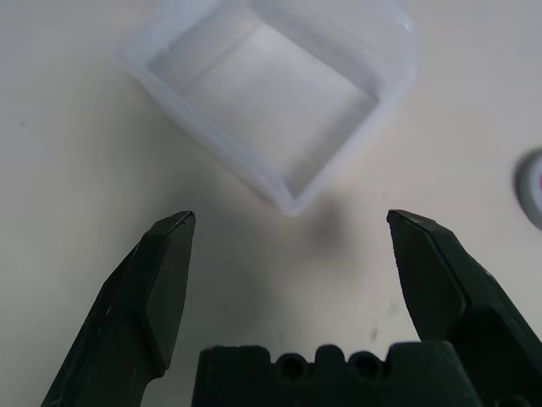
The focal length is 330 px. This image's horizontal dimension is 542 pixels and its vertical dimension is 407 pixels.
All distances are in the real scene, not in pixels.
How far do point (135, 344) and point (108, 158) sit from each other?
0.404ft

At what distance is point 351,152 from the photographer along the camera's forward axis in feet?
0.577

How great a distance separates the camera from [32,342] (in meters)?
0.150

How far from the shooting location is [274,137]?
0.588 ft

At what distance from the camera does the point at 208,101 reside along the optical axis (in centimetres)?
18.6

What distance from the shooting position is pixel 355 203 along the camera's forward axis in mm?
168

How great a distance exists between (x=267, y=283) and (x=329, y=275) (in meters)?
0.030

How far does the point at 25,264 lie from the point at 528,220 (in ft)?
0.809

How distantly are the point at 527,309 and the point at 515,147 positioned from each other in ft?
0.270

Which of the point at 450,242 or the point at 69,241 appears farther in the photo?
the point at 69,241

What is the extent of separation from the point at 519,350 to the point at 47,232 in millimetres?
188

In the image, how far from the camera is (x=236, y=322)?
15.3 centimetres

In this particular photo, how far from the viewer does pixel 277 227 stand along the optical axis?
0.548ft

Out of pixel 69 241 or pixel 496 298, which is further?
pixel 69 241

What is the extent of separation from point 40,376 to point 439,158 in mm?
216

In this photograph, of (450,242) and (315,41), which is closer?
(450,242)

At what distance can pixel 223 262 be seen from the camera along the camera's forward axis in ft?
0.534

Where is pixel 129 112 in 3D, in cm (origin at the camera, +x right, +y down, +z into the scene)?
(-7.5, -5.1, 18.5)

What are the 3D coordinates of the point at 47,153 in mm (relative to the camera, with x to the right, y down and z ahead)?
(-117, -27, 179)

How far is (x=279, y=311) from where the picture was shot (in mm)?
154

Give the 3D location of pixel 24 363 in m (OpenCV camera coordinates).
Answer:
(-0.107, 0.071, 0.148)
